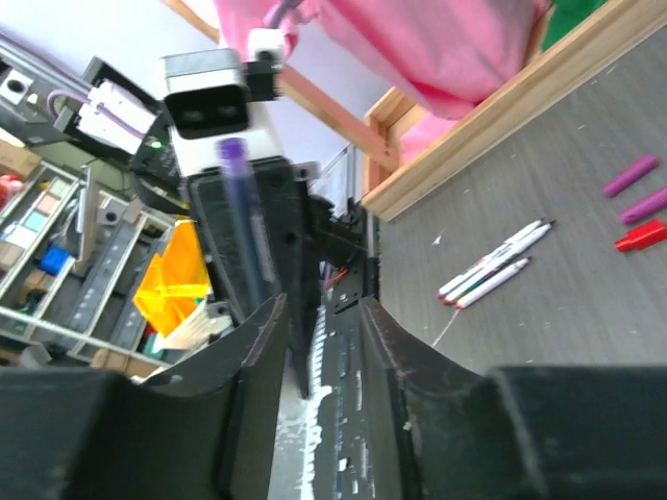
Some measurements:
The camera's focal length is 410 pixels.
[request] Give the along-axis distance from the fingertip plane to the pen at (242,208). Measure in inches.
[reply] Approximately 2.6 in.
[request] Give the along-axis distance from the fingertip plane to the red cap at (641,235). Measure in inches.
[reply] Approximately 4.8 in.
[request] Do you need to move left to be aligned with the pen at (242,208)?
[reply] Yep.
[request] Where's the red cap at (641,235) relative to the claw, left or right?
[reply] Right.
